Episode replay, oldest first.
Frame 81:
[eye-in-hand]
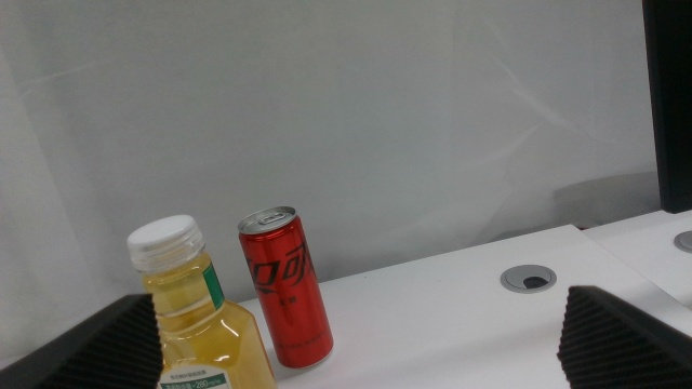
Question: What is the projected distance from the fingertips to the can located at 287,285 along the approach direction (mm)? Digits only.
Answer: 276

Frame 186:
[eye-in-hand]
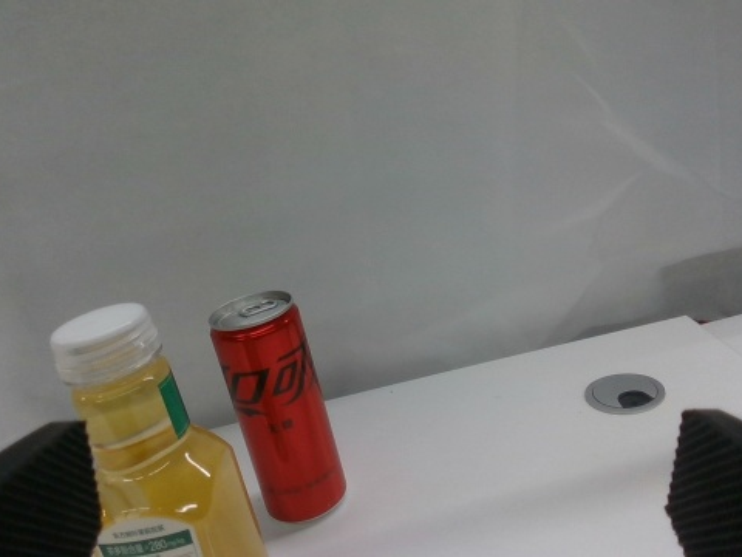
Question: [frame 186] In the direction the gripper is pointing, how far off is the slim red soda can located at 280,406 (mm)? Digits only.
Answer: 276

